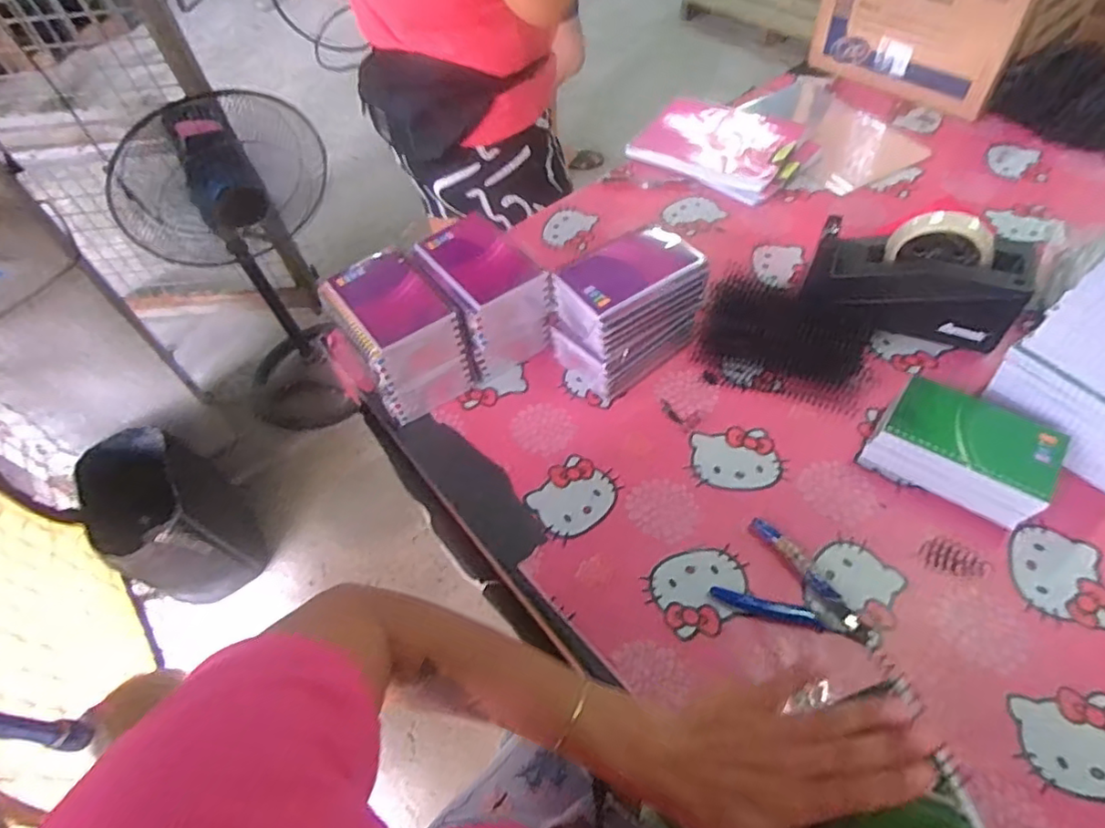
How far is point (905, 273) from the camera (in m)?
0.605
